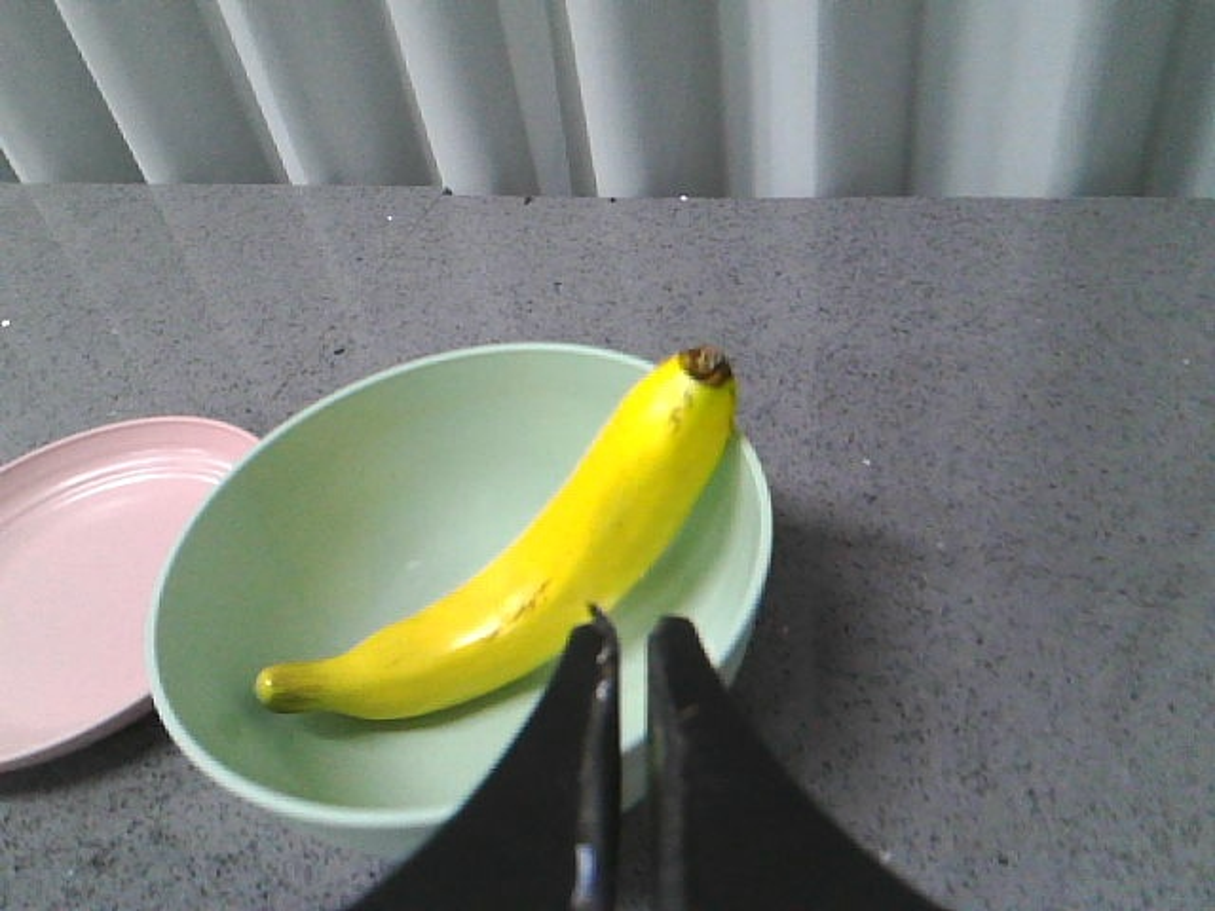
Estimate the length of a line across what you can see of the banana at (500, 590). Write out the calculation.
True size ≈ 16.6 cm
Endpoints: (343, 712), (734, 411)
Size in pixels = √((734 − 343)² + (712 − 411)²) = 493 px
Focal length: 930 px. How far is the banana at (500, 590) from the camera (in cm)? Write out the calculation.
Depth = focal length × true size ÷ size in pixels = 930 × 16.6 ÷ 493 = 31.3 cm
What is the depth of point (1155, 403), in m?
0.429
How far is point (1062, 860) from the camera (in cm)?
28.7
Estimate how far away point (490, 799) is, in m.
0.076
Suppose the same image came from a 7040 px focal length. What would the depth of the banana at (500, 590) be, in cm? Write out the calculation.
Depth = focal length × true size ÷ size in pixels = 7040 × 16.6 ÷ 493 = 237.0 cm
